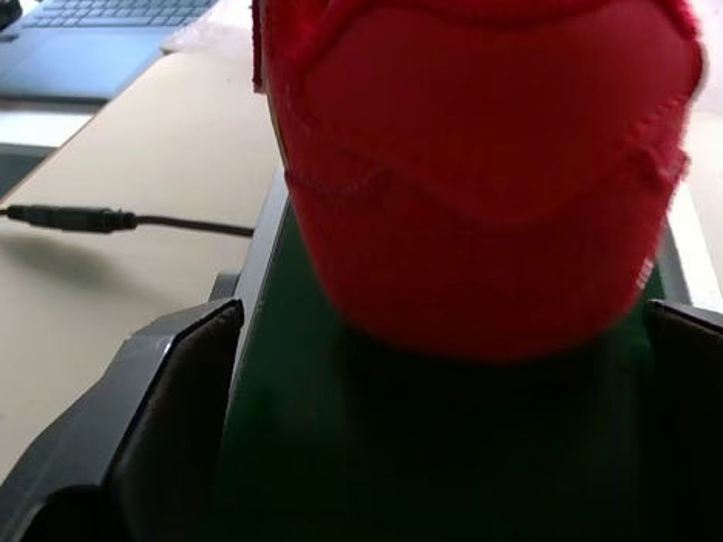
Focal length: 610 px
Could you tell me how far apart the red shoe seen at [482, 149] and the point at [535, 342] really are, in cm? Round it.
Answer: Looks like 3 centimeters.
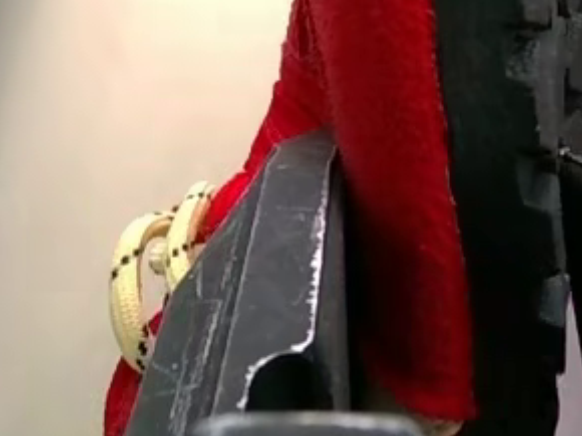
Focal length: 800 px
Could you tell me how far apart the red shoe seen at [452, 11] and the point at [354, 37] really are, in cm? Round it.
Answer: Looks like 1 centimeter.
